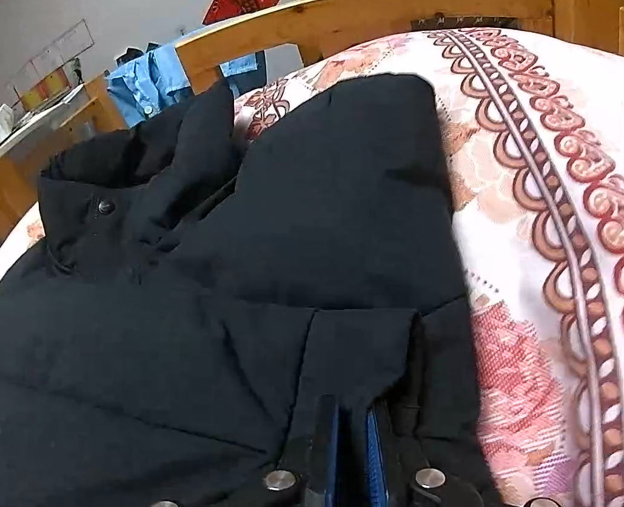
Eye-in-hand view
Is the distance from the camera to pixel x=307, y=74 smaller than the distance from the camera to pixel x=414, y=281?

No

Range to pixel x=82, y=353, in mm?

153

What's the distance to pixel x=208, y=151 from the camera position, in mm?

251

